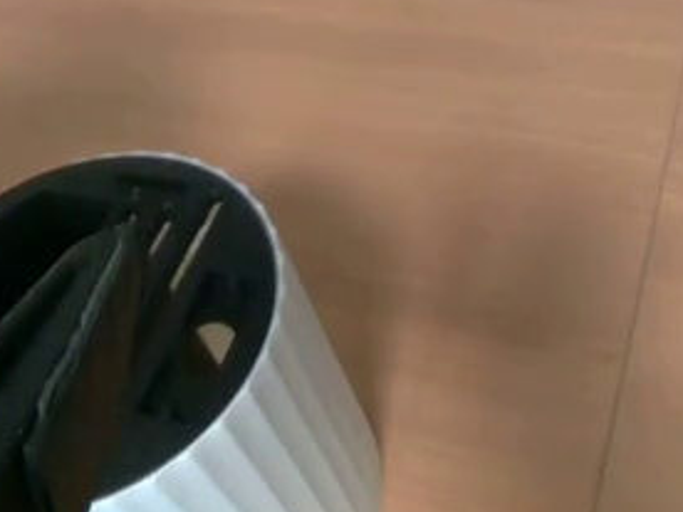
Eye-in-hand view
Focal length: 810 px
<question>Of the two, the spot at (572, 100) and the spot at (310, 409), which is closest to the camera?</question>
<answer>The spot at (310, 409).</answer>
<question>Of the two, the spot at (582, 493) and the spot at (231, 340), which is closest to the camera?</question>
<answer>The spot at (231, 340).</answer>
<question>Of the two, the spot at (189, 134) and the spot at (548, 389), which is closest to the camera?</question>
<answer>The spot at (548, 389).</answer>
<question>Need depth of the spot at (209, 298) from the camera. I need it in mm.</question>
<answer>292 mm.</answer>
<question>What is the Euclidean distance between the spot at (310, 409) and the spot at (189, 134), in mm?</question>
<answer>375 mm.</answer>
